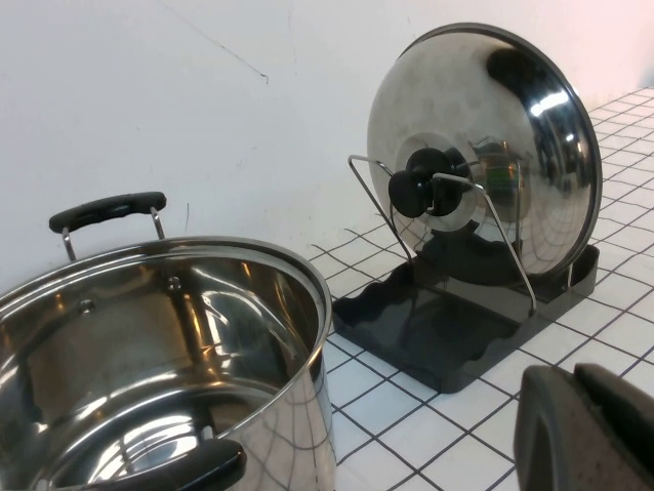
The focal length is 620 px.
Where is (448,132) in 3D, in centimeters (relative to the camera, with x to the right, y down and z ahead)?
(9.2, -8.5, 47.2)

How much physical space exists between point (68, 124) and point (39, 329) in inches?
7.00

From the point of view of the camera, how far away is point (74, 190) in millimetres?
528

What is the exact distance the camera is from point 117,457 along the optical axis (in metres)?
0.44

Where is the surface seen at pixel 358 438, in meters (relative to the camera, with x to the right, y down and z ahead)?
(0.022, 0.135, 0.434)

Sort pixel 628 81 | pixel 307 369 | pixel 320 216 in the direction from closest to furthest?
pixel 307 369 → pixel 320 216 → pixel 628 81

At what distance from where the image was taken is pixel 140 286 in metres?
0.45

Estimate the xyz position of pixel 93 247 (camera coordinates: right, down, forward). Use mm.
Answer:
(-208, 2, 554)

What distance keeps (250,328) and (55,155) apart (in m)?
0.22

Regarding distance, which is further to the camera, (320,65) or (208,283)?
(320,65)

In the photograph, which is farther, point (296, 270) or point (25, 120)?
point (25, 120)

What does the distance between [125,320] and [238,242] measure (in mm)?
105

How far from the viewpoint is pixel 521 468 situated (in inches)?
4.34

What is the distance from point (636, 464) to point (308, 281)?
0.32m

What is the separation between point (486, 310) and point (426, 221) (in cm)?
9.8

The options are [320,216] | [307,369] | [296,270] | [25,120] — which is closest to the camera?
[307,369]

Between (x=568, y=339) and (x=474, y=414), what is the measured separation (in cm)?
11.6

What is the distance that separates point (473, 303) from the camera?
565 millimetres

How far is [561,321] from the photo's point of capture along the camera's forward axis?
1.715 feet

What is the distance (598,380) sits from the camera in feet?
0.34

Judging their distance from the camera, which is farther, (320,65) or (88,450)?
(320,65)

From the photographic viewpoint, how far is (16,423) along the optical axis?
0.40 meters

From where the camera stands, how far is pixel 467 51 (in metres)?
0.45
